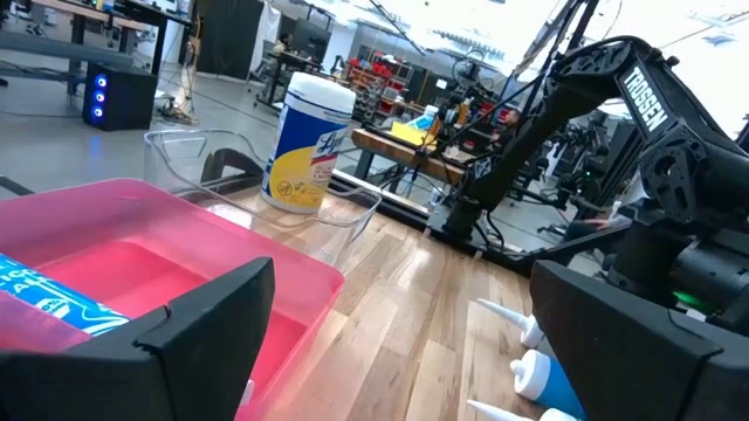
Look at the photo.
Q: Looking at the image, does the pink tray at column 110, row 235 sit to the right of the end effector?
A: nope
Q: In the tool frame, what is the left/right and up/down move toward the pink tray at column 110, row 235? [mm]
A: 289 mm left, 100 mm down
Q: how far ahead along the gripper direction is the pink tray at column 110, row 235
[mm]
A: 262 mm
